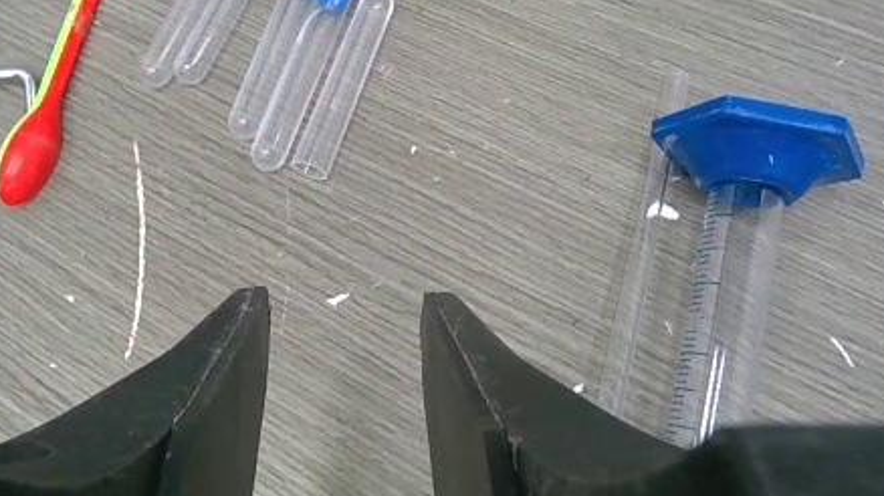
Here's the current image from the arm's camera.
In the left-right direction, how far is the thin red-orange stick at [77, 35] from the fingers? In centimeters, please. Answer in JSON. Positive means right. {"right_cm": -10.5}
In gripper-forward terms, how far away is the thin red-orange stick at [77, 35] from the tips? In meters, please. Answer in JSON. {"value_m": 0.168}
